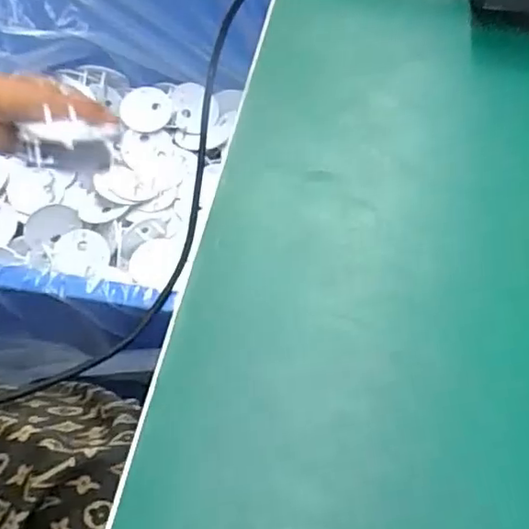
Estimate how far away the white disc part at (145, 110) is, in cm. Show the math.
Endpoints: (118, 110), (172, 110)
True span ≈ 7.0 cm
Span in the image = 172 − 118 = 54 px
Focal length ≈ 580 px
Depth = focal length × true span / span in the image = 580 × 7.0 / 54 = 75.2 cm
